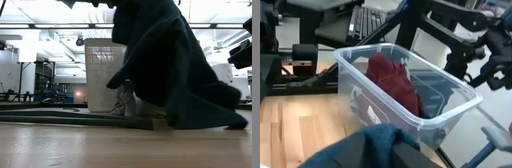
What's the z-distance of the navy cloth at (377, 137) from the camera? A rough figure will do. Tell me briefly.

About 9 cm from the camera.

